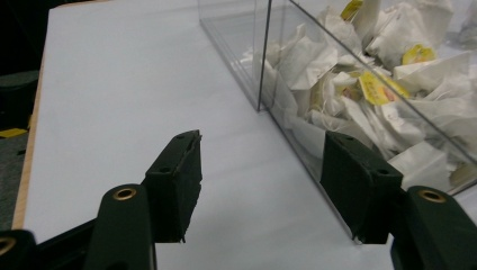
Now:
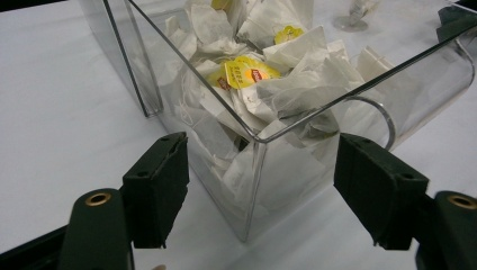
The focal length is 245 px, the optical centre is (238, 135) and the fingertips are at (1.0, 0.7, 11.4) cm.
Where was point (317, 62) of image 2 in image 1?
[459, 88]
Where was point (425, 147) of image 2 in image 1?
out of view
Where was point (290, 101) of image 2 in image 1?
[438, 126]
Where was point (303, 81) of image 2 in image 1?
[449, 107]
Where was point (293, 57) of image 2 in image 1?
[429, 80]
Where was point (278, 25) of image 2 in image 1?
[408, 43]
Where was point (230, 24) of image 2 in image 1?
[358, 37]
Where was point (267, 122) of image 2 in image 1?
[408, 141]
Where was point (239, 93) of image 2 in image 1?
[376, 109]
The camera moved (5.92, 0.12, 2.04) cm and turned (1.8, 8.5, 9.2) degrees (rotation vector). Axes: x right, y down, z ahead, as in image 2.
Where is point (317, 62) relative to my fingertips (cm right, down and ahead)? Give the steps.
In image 1: (459, 88)
Lens distortion: small
Corrected for the turn = (459, 88) rotated by (-1.8, -8.5, -9.2) degrees = (391, 72)
Parallax in x = 391 - 317 = 74 px
Pixels from centre = 391 - 238 = 153 px
Depth = (focal length * move right - pixels from centre * move ahead) / parallax = (245 * 5.92 - 153 * 2.04) / 74 = (1450.4 - 312.12) / 74 = 1138.28 / 74 = 15.4 cm
Right of the camera = (x - centre x) * depth / focal length = (317 - 238) * 15.4 / 245 = 5.0 cm
Down from the camera = (y - centre y) * depth / focal length = (62 - 135) * 15.4 / 245 = -4.6 cm
From the fingertips = (right, down, depth) - fingertips = (5.0, -4.6, 15.4) - (1.0, 0.7, 11.4) = (4.0, -5.3, 4.0) cm
If I closed now, would that point be between the fingertips? no
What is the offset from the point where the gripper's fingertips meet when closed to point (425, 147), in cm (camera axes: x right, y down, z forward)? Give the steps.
In image 1: out of view, so can't triangulate
Estimated depth: about 19.4 cm
Right of the camera: about 15.0 cm
Down from the camera: about 1.0 cm
From the fingertips = (right, down, depth) - fingertips = (15.0, 1.0, 19.4) - (1.0, 0.7, 11.4) = (14.0, 0.3, 8.0) cm
If I closed now, would that point be between the fingertips? no
